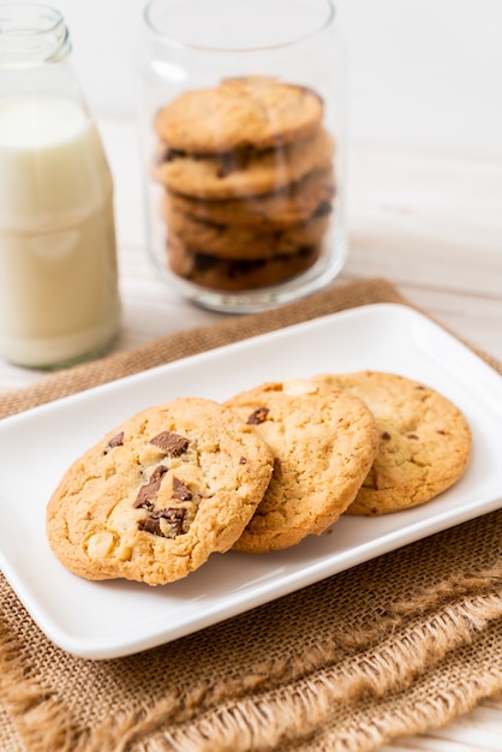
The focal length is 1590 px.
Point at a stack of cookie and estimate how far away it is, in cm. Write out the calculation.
Position in the image: (245, 183)
Edge pixels: (235, 291), (252, 77)
Size in pixels = √((252 - 235)² + (291 - 77)²) = 215 px
True size ≈ 9.2 cm
Distance = focal length × true size / size in pixels = 1590 × 9.2 / 215 = 68.0 cm
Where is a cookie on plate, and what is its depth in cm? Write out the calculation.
Position in the image: (160, 494)
Edge pixels: (54, 551), (261, 439)
Size in pixels = √((261 - 54)² + (551 - 439)²) = 235 px
True size ≈ 8.1 cm
Distance = focal length × true size / size in pixels = 1590 × 8.1 / 235 = 54.8 cm
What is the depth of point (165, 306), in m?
0.739
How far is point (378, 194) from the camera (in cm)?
84.4
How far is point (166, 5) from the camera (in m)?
0.727
